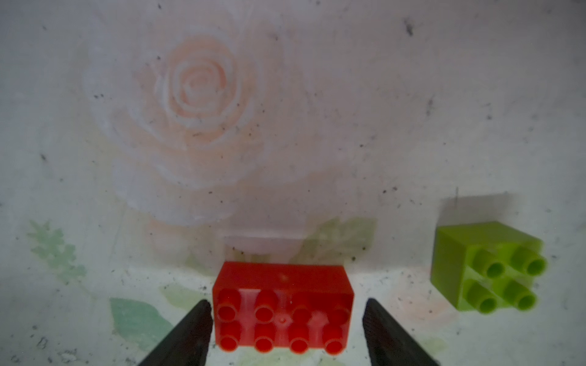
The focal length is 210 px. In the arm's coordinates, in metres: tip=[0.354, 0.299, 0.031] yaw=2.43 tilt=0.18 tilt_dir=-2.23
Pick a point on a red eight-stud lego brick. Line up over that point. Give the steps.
Red eight-stud lego brick: pixel (282, 304)
Going straight down, the gripper lands at: (289, 308)
Error right in the picture ≈ -0.003 m
Error up in the picture ≈ 0.004 m
Picture right, in the arm's axes = (cos(yaw), sin(yaw)) = (cos(2.43), sin(2.43)) = (-0.757, 0.653)
Picture up, in the arm's axes = (-sin(yaw), cos(yaw)) = (-0.653, -0.757)
Move = error right · picture right + error up · picture up = -0.003 · (-0.757, 0.653) + 0.004 · (-0.653, -0.757) = (0.000, -0.005) m
New position = tip + move = (0.354, 0.299) + (0.000, -0.005) = (0.354, 0.294) m
Distance to move = √(0.000² + (-0.005)²) = 0.005 m
Lined up before the move (within 0.02 m)? 0.005 < 0.02, so yes
